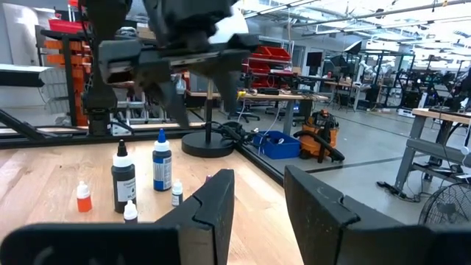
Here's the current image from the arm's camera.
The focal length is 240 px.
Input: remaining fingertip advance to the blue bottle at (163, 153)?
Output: Around 31.0 cm.
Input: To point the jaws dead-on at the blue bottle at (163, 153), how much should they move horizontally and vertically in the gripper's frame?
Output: Left: 15.1 cm, down: 13.7 cm.
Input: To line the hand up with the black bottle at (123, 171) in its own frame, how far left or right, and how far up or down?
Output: Left: 19.1 cm, down: 13.2 cm.
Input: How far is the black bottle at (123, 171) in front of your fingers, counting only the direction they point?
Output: Around 23.2 cm.
